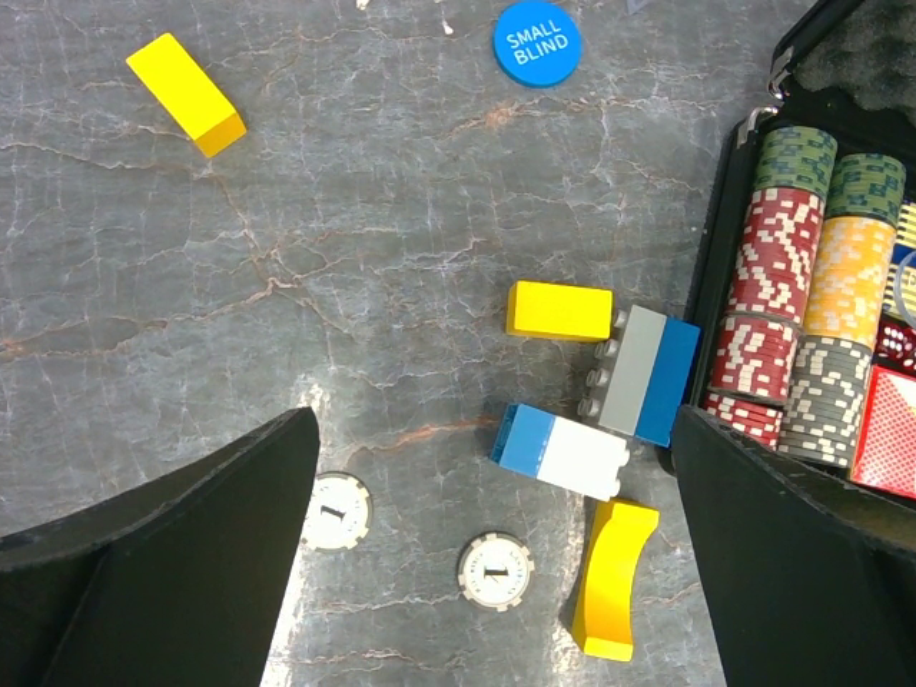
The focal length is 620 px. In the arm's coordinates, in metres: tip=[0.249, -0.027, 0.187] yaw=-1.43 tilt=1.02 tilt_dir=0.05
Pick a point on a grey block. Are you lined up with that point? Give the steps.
Grey block: pixel (611, 404)
Spot straight below the gripper: (446, 426)
Gap right in the picture ≈ 0.080 m
Gap up in the picture ≈ 0.011 m
Picture right, in the arm's axes = (cos(yaw), sin(yaw)) = (cos(-1.43), sin(-1.43)) = (0.140, -0.990)
Picture up, in the arm's axes = (-sin(yaw), cos(yaw)) = (0.990, 0.140)
Move = gap right × picture right + gap up × picture up = 0.080 × (0.140, -0.990) + 0.011 × (0.990, 0.140) = (0.022, -0.078) m
Goal = tip + move = (0.249, -0.027) + (0.022, -0.078) = (0.271, -0.105) m
Distance to move = √(0.022² + (-0.078)²) = 0.081 m
Lined up (within 0.02 m)? 0.081 ≥ 0.02, so no
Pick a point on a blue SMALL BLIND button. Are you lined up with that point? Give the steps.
Blue SMALL BLIND button: pixel (536, 36)
Spot straight below the gripper: (446, 426)
Gap right in the picture ≈ 0.047 m
Gap up in the picture ≈ 0.218 m
Picture right, in the arm's axes = (cos(yaw), sin(yaw)) = (cos(-1.43), sin(-1.43)) = (0.140, -0.990)
Picture up, in the arm's axes = (-sin(yaw), cos(yaw)) = (0.990, 0.140)
Move = gap right × picture right + gap up × picture up = 0.047 × (0.140, -0.990) + 0.218 × (0.990, 0.140) = (0.222, -0.016) m
Goal = tip + move = (0.249, -0.027) + (0.222, -0.016) = (0.471, -0.043) m
Distance to move = √(0.222² + (-0.016)²) = 0.223 m
Lined up (within 0.02 m)? 0.223 ≥ 0.02, so no
